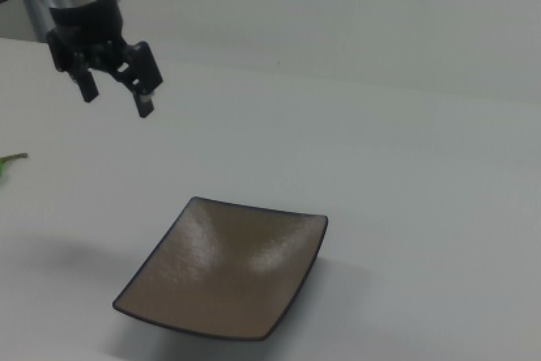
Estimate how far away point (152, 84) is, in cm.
94.6
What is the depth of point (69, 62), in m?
1.006
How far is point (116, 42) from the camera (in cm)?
92.7
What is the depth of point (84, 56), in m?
0.949
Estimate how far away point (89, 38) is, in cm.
90.5
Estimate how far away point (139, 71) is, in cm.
92.5
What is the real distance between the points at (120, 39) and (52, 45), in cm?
10.5
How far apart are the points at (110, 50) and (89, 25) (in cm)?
4.4
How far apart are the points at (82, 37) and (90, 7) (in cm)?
3.6
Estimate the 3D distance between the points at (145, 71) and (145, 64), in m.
0.008
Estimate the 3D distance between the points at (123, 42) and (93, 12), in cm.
5.9
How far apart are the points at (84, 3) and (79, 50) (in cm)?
8.3
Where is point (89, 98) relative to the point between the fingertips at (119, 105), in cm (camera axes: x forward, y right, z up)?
1.3, -4.2, 0.9
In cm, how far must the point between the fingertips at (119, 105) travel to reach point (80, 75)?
6.1
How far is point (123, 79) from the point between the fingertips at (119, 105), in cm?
7.6
